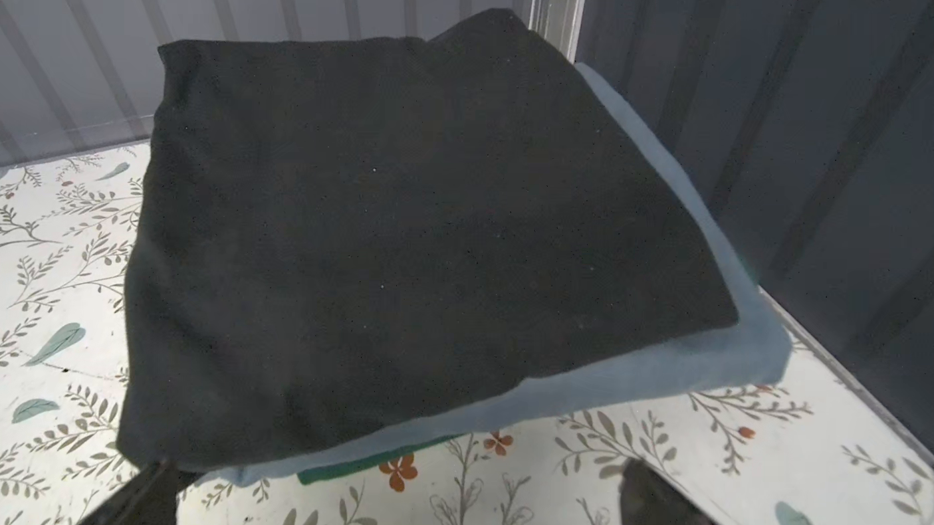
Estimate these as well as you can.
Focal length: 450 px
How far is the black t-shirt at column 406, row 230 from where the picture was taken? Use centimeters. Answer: 18.5
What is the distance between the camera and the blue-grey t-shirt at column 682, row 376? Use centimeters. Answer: 17.0
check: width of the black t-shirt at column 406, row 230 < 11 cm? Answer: nope
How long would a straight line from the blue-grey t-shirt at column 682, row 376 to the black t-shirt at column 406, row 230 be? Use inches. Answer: 4.6
